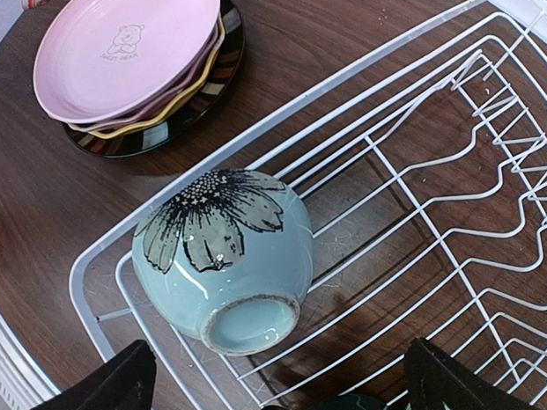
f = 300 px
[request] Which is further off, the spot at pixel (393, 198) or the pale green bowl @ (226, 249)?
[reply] I think the spot at pixel (393, 198).
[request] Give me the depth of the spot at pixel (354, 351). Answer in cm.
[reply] Depth: 20.9 cm.
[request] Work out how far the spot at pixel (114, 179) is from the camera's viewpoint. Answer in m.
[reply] Its depth is about 0.269 m.
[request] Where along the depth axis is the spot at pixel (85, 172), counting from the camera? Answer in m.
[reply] 0.275 m.
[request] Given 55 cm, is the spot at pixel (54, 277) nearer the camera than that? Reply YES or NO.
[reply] YES.
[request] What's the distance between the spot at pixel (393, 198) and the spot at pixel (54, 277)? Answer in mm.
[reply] Looks like 354 mm.
